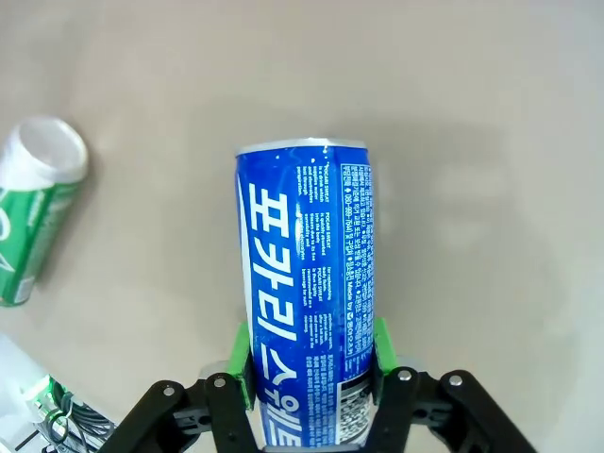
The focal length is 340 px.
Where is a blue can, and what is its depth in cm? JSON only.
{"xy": [307, 293], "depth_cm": 10.1}
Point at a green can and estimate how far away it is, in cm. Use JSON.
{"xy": [37, 212], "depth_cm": 14.6}
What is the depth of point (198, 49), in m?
0.147
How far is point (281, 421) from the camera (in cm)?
11.2
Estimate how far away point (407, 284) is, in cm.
15.5
